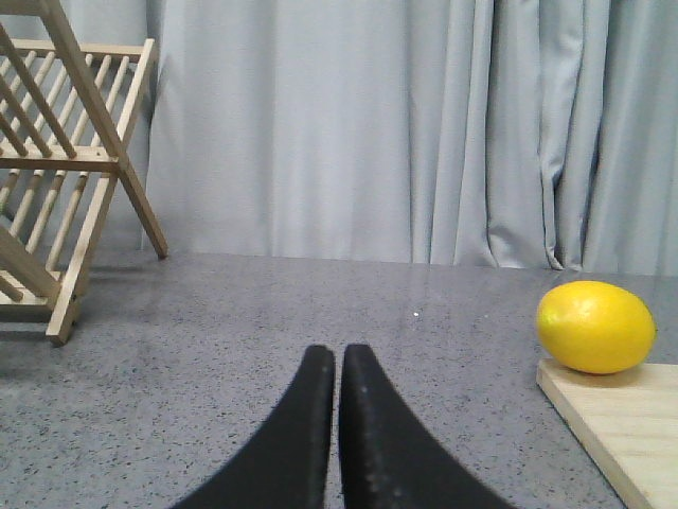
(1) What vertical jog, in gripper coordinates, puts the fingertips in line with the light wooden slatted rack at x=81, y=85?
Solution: Up by 33 mm.
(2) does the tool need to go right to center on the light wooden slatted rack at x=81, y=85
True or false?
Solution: False.
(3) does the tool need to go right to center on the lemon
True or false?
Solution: True.
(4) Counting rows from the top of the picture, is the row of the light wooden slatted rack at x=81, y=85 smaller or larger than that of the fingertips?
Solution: Smaller.
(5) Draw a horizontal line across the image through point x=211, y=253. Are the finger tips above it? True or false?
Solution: False.
